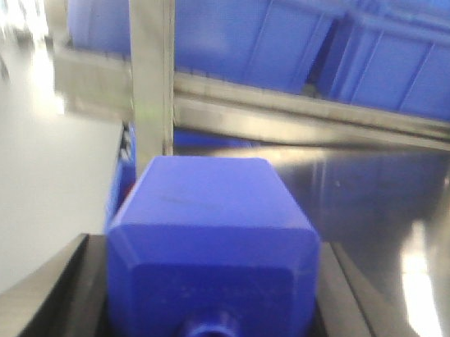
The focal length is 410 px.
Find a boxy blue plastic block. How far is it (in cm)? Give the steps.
Location: (213, 245)
Edge pixels: (108, 273), (316, 277)
Span in pixels = √((316 − 108)² + (277 − 273)²) = 208 px
Real span ≈ 4.2 cm
Distance from the camera = focal length × real span / span in pixels = 410 × 4.2 / 208 = 8.3 cm
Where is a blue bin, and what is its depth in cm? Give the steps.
Location: (396, 66)
Edge pixels: (391, 110), (407, 24)
Span in pixels = √((407 − 391)² + (110 − 24)²) = 87 px
Real span ≈ 15.4 cm
Distance from the camera = focal length × real span / span in pixels = 410 × 15.4 / 87 = 72.6 cm
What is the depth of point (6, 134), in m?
2.156
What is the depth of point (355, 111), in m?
0.732
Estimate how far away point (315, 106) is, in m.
0.723
